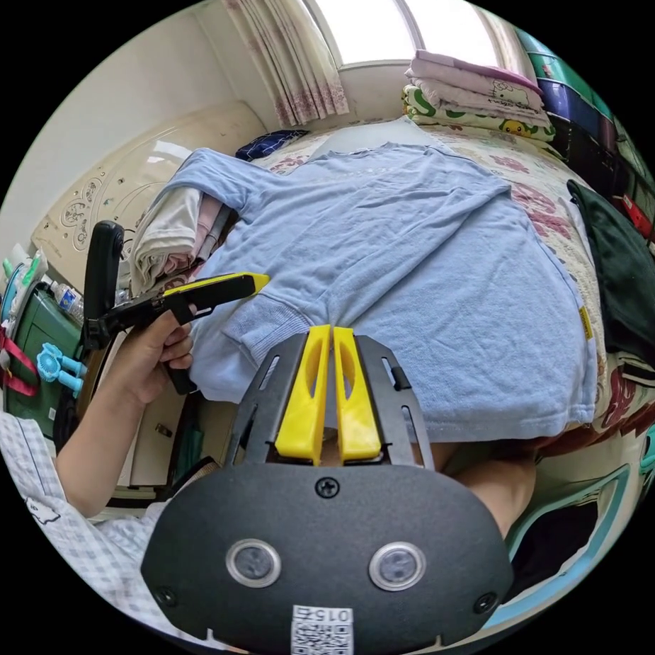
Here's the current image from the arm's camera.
Query: Guess how far the spot at (501, 262) is from the lens. I need it in m. Digits only.
Result: 0.176
Query: Estimate depth: the spot at (386, 173). I need it in m. Digits only.
Result: 0.333
Query: Depth of the spot at (275, 207) from the viewer (m)? Digits only.
Result: 0.382
Query: Is the spot at (384, 240) nearer than 0.32 meters to the camera or not? Answer yes or no.
Result: yes
Query: what is distance of the spot at (320, 299) to the camera
I need it in m. Digits only.
Result: 0.206
Query: Give me the range from the camera to the spot at (185, 214). I need it in m. Digits only.
Result: 0.319
Query: What distance separates the spot at (257, 294) from the camera (m)? Digits only.
Result: 0.233
Query: From the spot at (320, 299), how far is the spot at (257, 294) (m)? Digits only.
Result: 0.083
